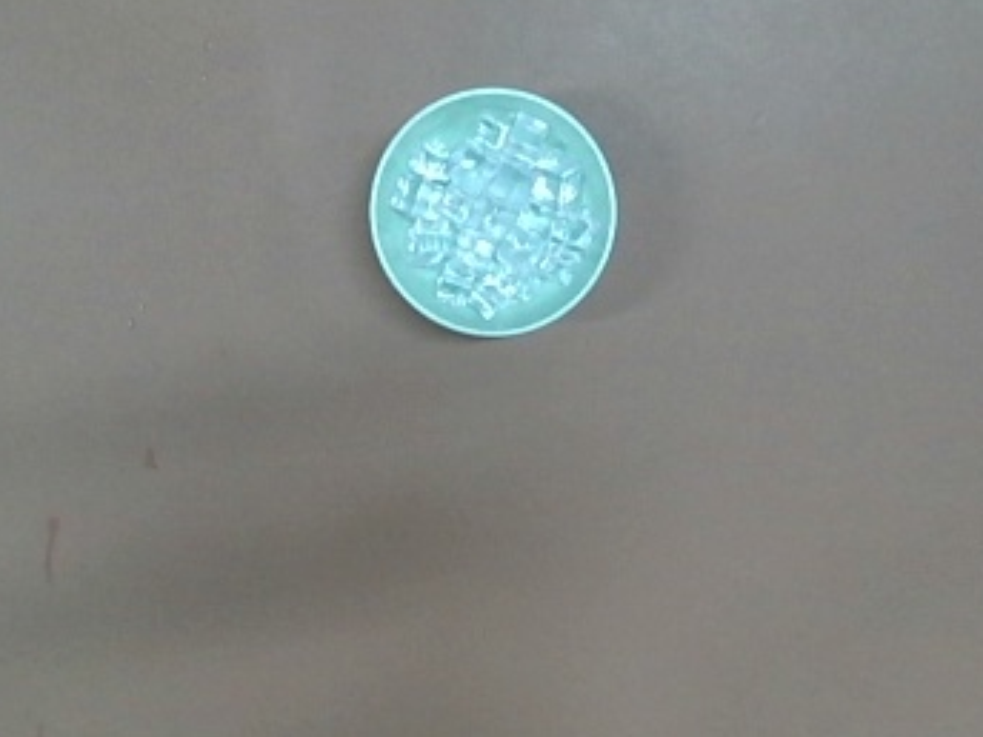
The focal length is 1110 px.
For my lab report, what is the width of the green bowl?

0.136 meters

So how far away from us is the green bowl in this picture?

0.624 meters

